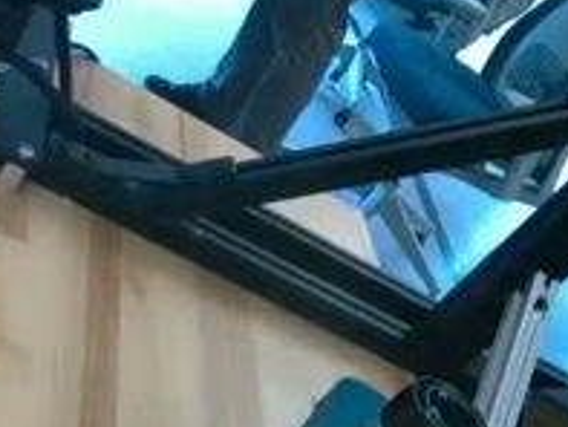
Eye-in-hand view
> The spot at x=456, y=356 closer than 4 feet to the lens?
Yep
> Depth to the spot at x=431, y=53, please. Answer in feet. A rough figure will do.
About 9 feet
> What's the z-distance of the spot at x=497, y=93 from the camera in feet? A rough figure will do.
About 9 feet
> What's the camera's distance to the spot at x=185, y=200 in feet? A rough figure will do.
About 2 feet
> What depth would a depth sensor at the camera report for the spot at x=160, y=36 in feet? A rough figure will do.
About 9 feet
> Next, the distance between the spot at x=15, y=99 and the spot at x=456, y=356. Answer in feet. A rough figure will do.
About 1 foot
